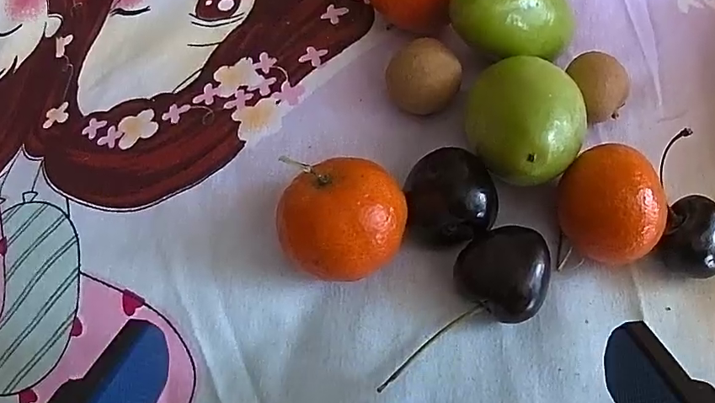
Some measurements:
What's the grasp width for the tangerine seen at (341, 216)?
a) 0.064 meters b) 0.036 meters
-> b
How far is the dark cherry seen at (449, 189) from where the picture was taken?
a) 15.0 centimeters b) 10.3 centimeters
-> a
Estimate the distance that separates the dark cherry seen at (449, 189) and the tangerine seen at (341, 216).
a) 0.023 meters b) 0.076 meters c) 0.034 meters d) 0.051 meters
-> c
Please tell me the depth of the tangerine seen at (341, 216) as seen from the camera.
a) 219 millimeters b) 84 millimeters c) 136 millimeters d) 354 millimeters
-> c
